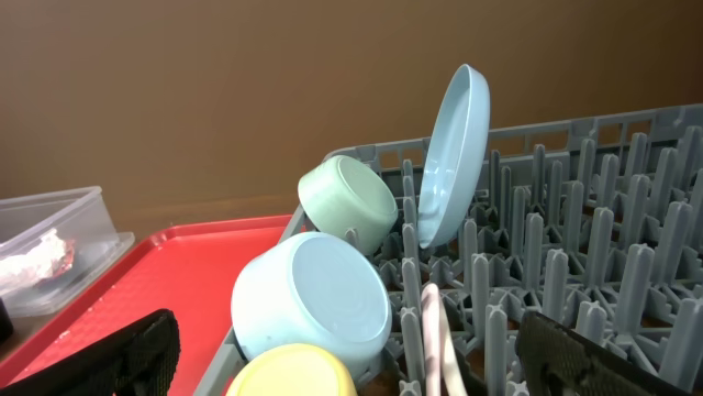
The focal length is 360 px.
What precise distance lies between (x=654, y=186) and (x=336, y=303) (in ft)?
1.248

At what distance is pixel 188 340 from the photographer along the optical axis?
365mm

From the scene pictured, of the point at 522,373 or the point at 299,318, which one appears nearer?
the point at 299,318

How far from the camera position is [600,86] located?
53.0 cm

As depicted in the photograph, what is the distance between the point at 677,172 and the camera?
423 mm

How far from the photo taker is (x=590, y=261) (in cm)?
31.6

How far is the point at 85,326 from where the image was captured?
41.7 cm

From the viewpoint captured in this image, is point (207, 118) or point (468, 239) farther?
point (207, 118)

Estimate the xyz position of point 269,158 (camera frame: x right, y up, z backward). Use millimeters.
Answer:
(-145, 70, -660)

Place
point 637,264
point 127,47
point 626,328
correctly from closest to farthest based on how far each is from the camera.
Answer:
point 637,264, point 626,328, point 127,47

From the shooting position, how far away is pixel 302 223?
0.359 m

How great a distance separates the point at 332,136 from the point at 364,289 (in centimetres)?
40.4

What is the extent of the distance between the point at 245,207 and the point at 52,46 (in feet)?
1.449

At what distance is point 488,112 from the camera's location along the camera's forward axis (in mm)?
296

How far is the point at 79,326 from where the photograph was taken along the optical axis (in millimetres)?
419

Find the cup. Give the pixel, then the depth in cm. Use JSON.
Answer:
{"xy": [292, 372], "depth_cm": 16.3}

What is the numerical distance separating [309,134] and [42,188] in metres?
0.623

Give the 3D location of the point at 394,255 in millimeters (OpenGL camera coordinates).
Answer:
(52, -65, -397)
